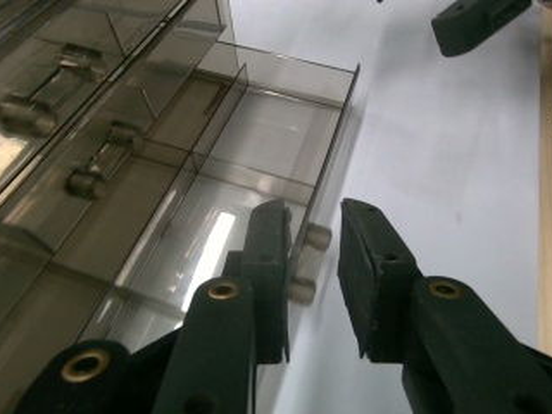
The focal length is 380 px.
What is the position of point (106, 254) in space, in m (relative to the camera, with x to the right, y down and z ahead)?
(-0.080, 0.022, 0.175)

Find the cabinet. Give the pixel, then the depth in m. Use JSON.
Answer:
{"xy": [42, 104], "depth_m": 0.106}

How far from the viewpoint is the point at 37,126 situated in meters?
0.104

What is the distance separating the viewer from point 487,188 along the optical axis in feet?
0.645

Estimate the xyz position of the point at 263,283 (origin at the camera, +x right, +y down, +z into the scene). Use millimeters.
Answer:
(-3, 15, 74)

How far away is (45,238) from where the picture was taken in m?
0.130

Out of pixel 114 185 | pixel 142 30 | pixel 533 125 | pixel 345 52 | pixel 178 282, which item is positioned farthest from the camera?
pixel 345 52

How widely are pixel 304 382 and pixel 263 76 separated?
0.599 ft

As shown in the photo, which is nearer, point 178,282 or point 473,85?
point 178,282

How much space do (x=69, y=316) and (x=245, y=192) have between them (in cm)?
9.8

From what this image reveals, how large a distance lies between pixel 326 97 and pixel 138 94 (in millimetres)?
120

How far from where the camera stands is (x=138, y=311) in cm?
16.2

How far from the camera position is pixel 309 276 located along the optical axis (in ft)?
0.527

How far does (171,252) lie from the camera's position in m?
0.177

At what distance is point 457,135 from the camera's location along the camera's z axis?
0.217 meters

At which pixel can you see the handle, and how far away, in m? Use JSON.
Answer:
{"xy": [318, 235], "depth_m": 0.161}

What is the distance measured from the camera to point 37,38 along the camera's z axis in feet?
0.361

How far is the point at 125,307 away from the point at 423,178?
16.1cm

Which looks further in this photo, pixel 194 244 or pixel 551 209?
pixel 551 209
